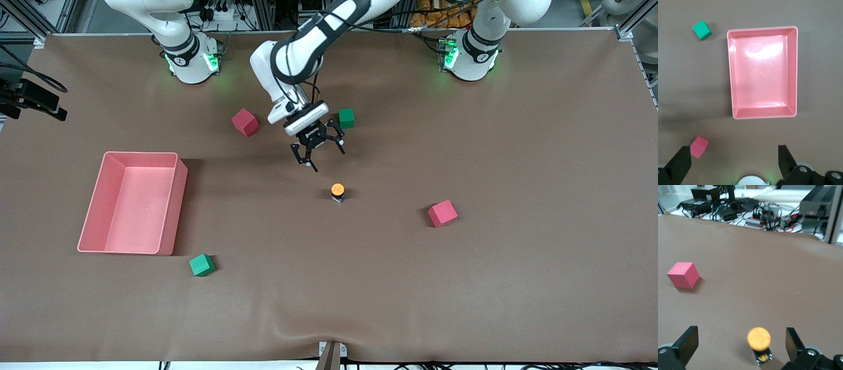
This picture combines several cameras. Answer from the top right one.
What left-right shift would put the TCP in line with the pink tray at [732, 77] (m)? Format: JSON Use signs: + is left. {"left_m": 0.032}
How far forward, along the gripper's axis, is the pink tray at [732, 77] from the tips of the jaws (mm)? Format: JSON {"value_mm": 421}
